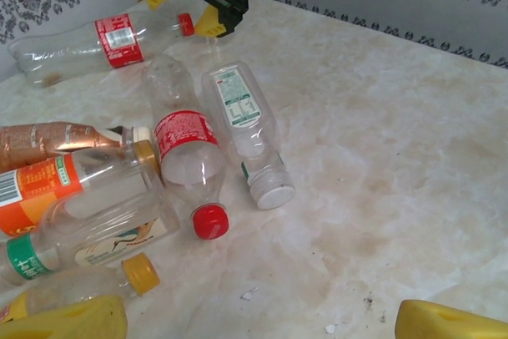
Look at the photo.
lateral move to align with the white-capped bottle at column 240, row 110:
0.8 inches left.
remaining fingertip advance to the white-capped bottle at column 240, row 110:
10.2 inches.
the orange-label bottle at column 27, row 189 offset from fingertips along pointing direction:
7.4 inches.
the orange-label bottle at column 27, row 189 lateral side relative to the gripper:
Left.
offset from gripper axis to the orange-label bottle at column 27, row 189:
8.1 inches left and 1.9 inches down.
